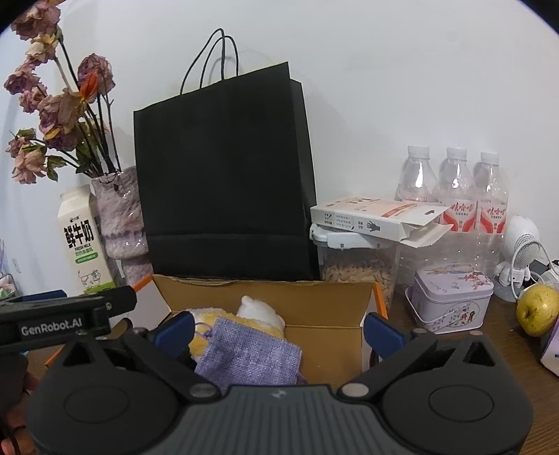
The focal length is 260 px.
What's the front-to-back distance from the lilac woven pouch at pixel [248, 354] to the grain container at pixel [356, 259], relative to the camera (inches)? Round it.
4
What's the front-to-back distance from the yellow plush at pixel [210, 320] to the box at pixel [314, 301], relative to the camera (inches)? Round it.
3
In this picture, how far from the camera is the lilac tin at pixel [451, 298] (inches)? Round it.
10
